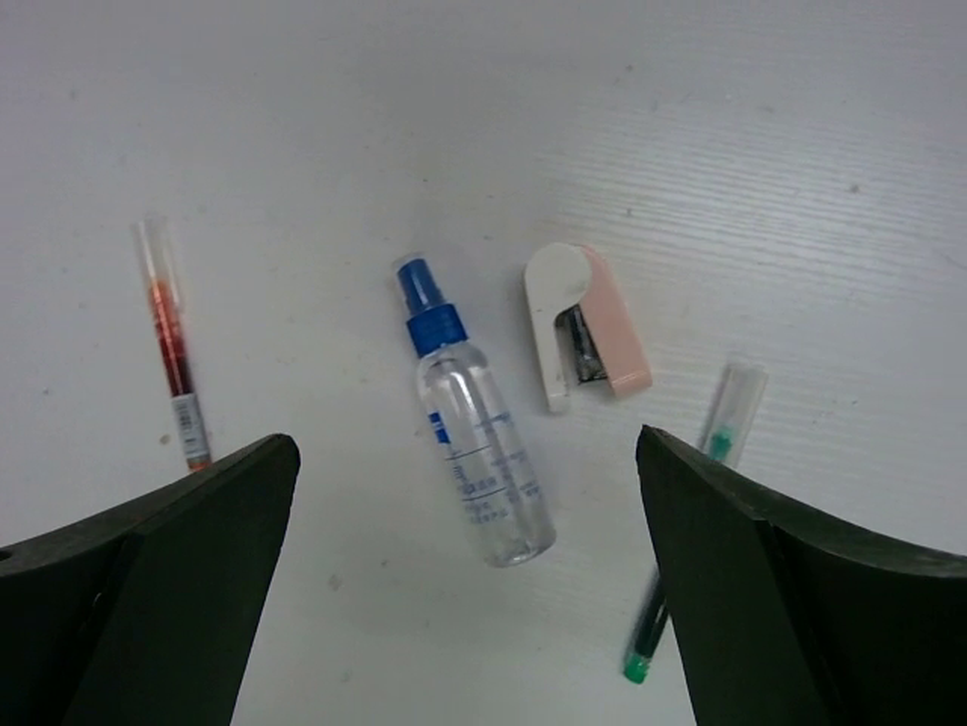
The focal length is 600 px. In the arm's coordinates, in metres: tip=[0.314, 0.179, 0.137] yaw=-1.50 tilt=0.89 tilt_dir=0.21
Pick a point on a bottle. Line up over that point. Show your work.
Bottle: at (494, 483)
Going straight down, the gripper lands at: (519, 411)
Error right in the picture ≈ -0.007 m
Error up in the picture ≈ -0.026 m
Picture right, in the arm's axes = (cos(yaw), sin(yaw)) = (cos(-1.50), sin(-1.50)) = (0.071, -0.997)
Picture up, in the arm's axes = (-sin(yaw), cos(yaw)) = (0.997, 0.071)
Move = error right * picture right + error up * picture up = -0.007 * (0.071, -0.997) + (-0.026) * (0.997, 0.071) = (-0.026, 0.005) m
Target = tip + move = (0.314, 0.179) + (-0.026, 0.005) = (0.288, 0.184) m
Length of the move = sqrt((-0.026)^2 + 0.005^2) = 0.026 m
Lined up before the move (within 0.02 m)? 0.026 >= 0.02, so no
